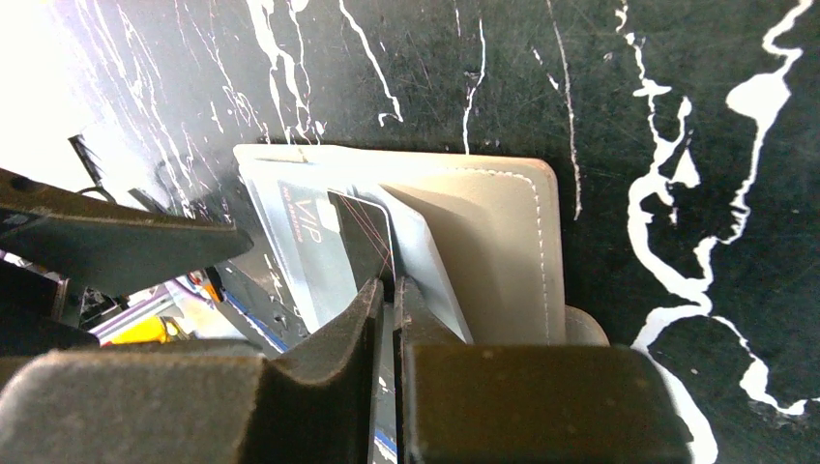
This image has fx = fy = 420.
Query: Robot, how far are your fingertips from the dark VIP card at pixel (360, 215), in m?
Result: 0.027
